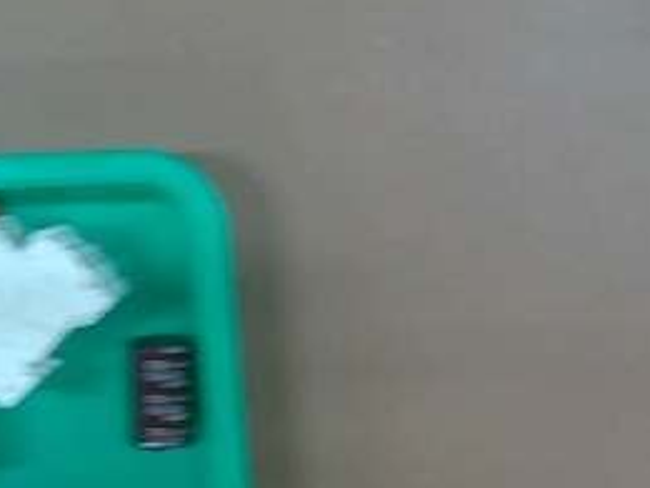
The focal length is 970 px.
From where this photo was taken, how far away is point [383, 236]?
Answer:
roughly 466 mm
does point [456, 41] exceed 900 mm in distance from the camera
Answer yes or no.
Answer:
no
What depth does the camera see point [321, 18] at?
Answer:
roughly 456 mm
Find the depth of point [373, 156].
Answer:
roughly 462 mm
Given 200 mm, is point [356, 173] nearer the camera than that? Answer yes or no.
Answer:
no
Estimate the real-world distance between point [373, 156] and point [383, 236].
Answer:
roughly 38 mm
